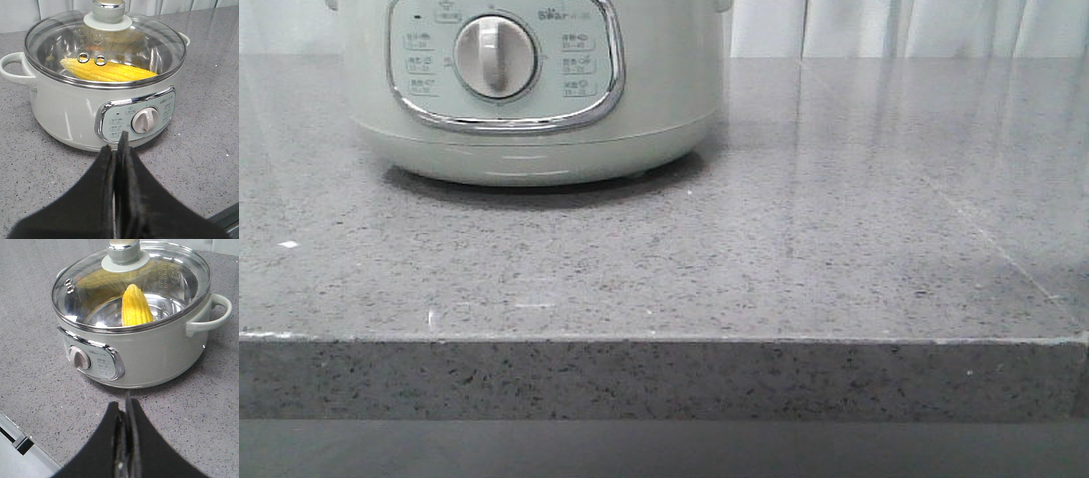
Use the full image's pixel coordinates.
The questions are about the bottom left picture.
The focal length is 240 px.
- What depth would a depth sensor at the camera report for the corn near 137,305? Give it in centimeters. Write numbers in words.
- Forty centimetres
- How far does the camera sit from the pot near 136,344? Give it in centimeters. Write numbers in words.
- Thirty-one centimetres
- Checking: how far is the corn near 137,305 from the spot at pixel 38,279? Give it in centimeters. Write numbers in words.
- Forty-four centimetres
- Quick one: depth of the spot at pixel 237,441? Give it in centimeters. Write numbers in words.
- Thirty-two centimetres
- is the spot at pixel 71,418 nearer to camera compared to the spot at pixel 12,360
(yes/no)
- Yes
